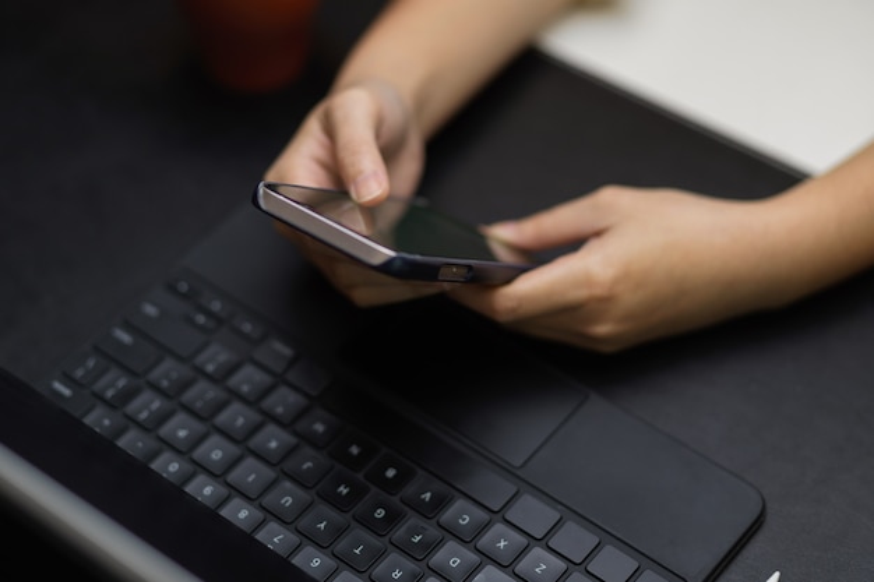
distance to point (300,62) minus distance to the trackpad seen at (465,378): 0.13 meters
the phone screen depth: 0.80 meters
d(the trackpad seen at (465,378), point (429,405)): 0.02 meters
